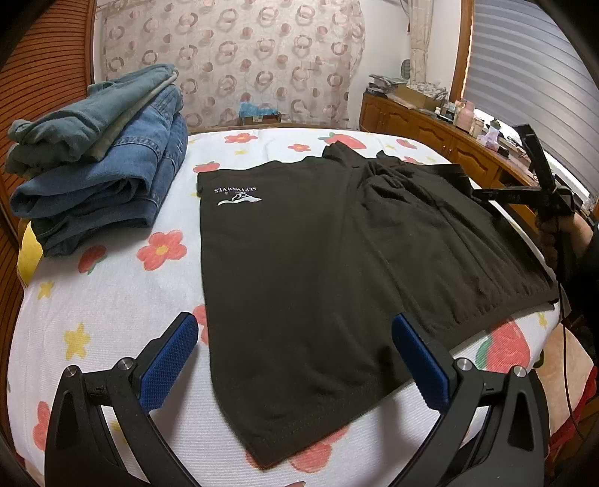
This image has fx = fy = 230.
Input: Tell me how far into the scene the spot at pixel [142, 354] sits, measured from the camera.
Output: about 6.9 centimetres
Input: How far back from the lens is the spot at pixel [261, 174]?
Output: about 23.9 centimetres
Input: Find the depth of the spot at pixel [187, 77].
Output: about 130.7 centimetres
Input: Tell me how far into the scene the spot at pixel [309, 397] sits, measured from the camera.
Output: about 9.6 centimetres
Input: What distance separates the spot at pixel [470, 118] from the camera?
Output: about 106.2 centimetres
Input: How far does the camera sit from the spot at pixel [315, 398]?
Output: about 9.5 centimetres
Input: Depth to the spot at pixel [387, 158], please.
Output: about 28.2 centimetres
